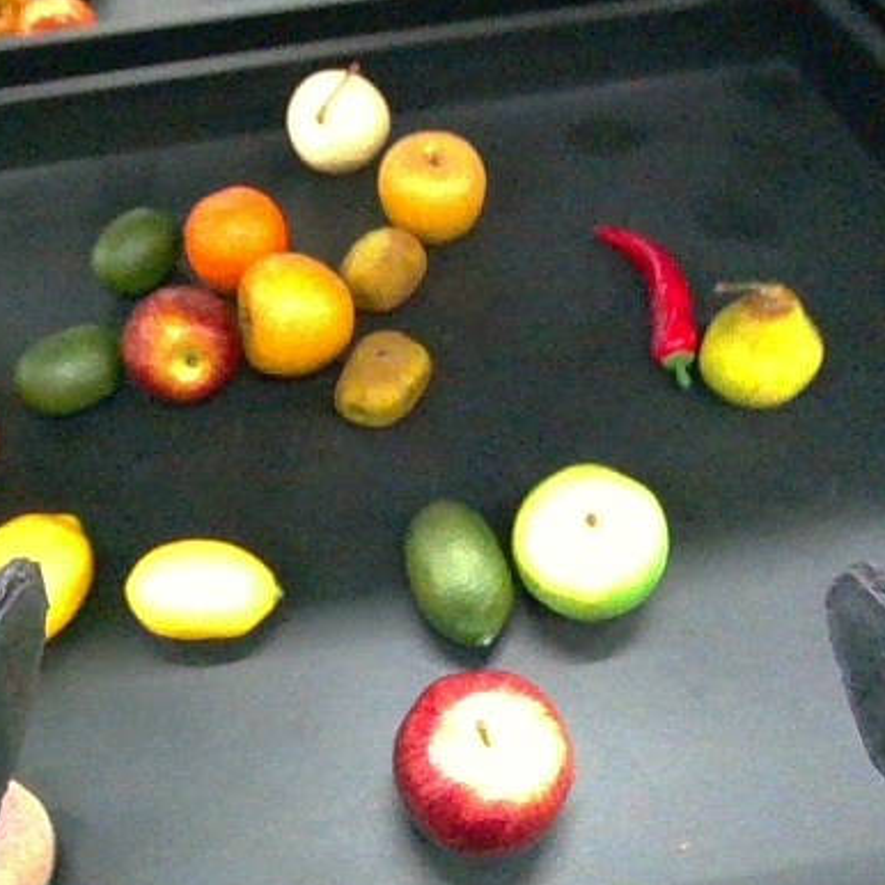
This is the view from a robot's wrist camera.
**If the items were numbered upward starting from the bottom of the picture, which of the red chili at (675, 310) or the green oval fruit at (459, 569) gets the smaller number?**
the green oval fruit

**If the photo is rotated 180 degrees, on which side of the green oval fruit at (459, 569) does the lemon at (200, 590) appear, left or right?**
right

**Which way should I push the lemon at (200, 590) to get it farther from the green oval fruit at (459, 569): right or left, from the camera's view?**
left

**Were the red apple at (482, 760) and the red chili at (675, 310) swapped, would the camera then see the red chili at (675, 310) to the right or left of the red apple at (482, 760)?**
left

**Hit the green-yellow apple at (590, 544) sideways toward the farthest side edge of the frame. Which way is that, left or right?**
left

**Were both items moved onto the same ray from the camera without changing their distances, which would be the occluded one, the red apple at (482, 760) or the red chili at (675, 310)?**
the red chili

